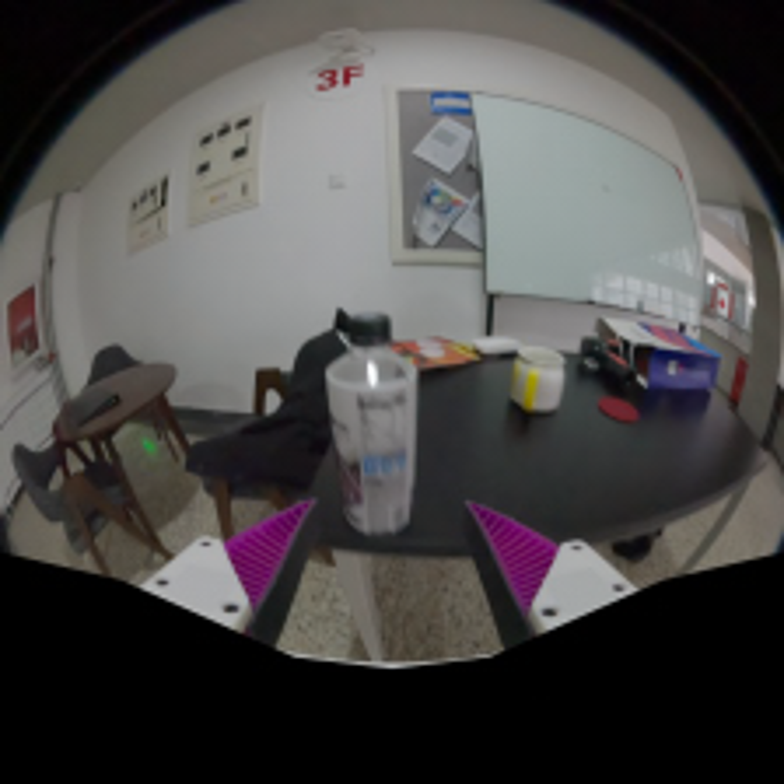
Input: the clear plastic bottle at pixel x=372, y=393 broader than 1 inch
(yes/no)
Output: Yes.
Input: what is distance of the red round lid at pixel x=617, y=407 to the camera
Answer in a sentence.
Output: The red round lid at pixel x=617, y=407 sits about 17.7 inches away.
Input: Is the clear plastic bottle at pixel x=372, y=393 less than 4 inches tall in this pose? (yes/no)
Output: No.
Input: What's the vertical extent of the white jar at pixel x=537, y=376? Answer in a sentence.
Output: I'd say 3.3 inches.
